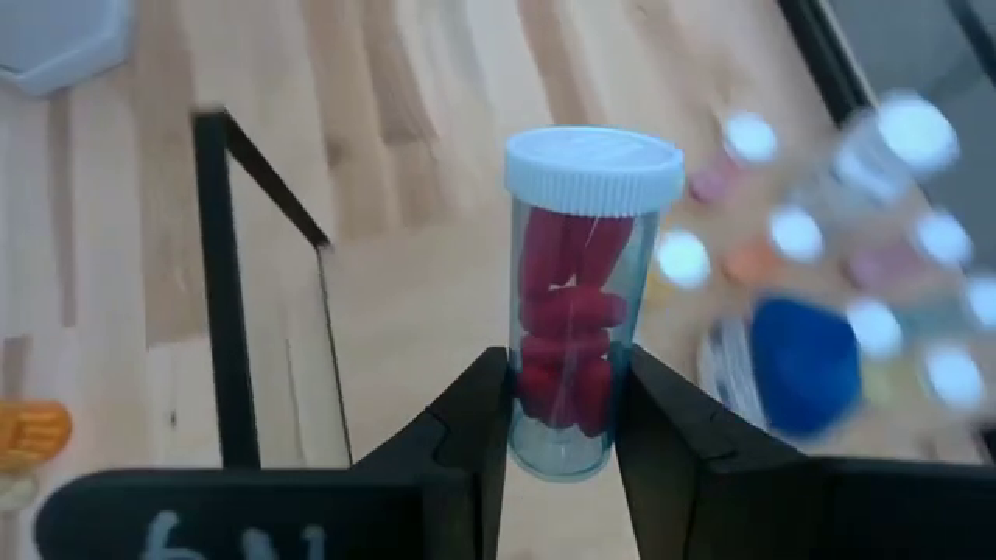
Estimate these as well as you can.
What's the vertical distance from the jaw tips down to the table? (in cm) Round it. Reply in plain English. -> The tips are 19 cm up.
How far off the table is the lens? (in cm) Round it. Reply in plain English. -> It's 30 cm up.
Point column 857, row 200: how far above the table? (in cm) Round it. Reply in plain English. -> It's 5 cm up.
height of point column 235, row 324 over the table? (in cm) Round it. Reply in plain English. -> It's 14 cm up.
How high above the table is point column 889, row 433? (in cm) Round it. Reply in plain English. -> It's 0 cm up.
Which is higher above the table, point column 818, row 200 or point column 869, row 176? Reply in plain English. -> It's point column 869, row 176.
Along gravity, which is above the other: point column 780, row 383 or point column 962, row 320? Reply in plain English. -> It's point column 780, row 383.
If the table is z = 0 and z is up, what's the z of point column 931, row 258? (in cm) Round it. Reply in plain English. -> Its height is 6 cm.
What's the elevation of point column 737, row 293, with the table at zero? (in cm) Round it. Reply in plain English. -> Its height is 0 cm.
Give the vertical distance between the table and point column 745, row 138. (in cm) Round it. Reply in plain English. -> It's 6 cm up.
